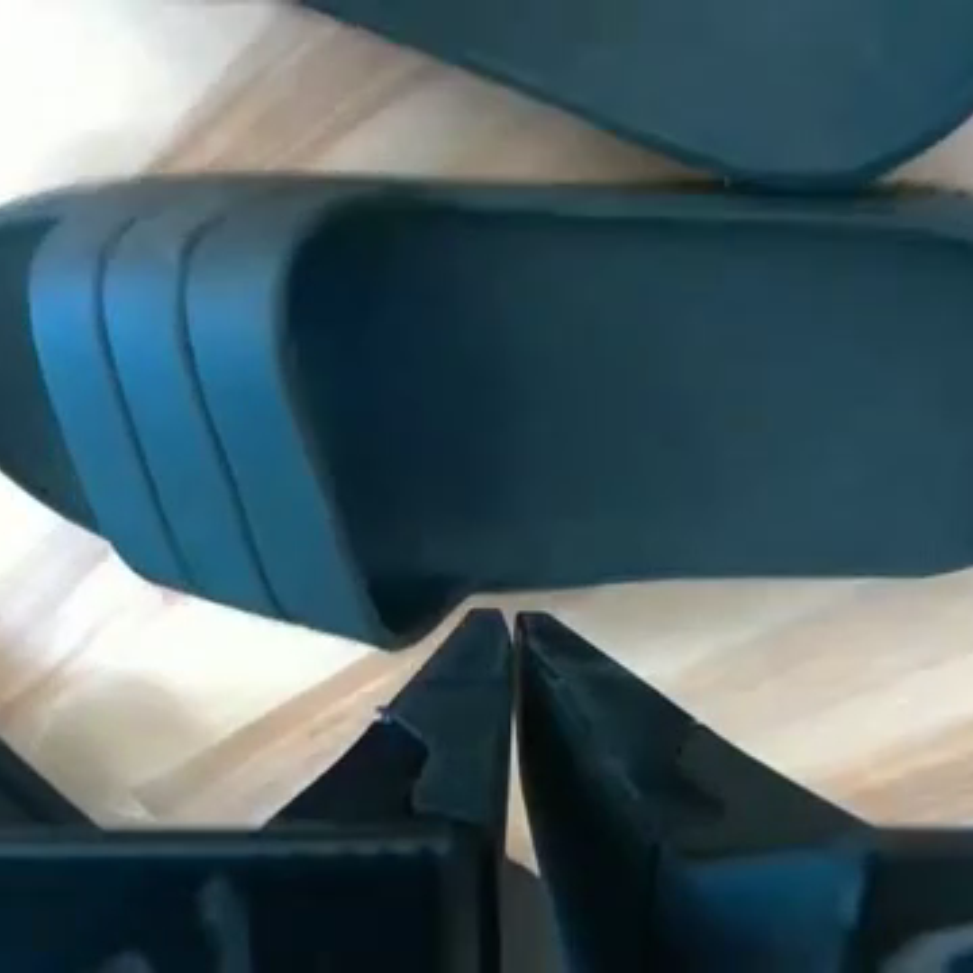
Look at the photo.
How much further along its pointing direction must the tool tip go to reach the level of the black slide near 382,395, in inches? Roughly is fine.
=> ~3 in
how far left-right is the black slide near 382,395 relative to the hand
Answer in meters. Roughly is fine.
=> left: 0.02 m
